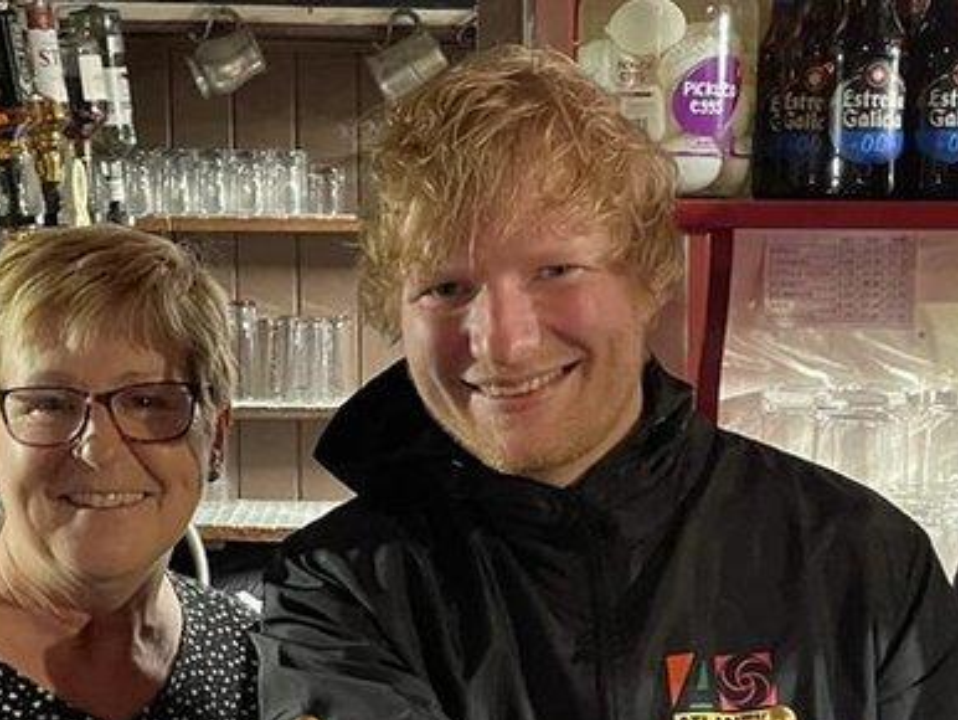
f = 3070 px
camera to pixel (579, 192) distance pls
(A) 841 cm (B) 316 cm (C) 516 cm (D) 194 cm
Answer: (D)
How far from the camera would you say the eyeglasses at pixel (120, 403) is?
(A) 194 cm (B) 572 cm (C) 113 cm (D) 333 cm
Answer: (A)
Say the depth of pixel (909, 319).
(A) 126 cm (B) 31 cm (C) 62 cm (D) 254 cm
Answer: (D)
How long would a straight line from pixel (492, 552) to the eyeglasses at pixel (120, 403) be?
(A) 25 cm (B) 13 cm
Answer: (A)
Give me the depth of pixel (557, 13).
(A) 107 cm (B) 481 cm (C) 227 cm (D) 1019 cm
Answer: (C)
Length of the straight line joining pixel (557, 13) and pixel (909, 319)?
(A) 29 cm (B) 44 cm
Answer: (B)
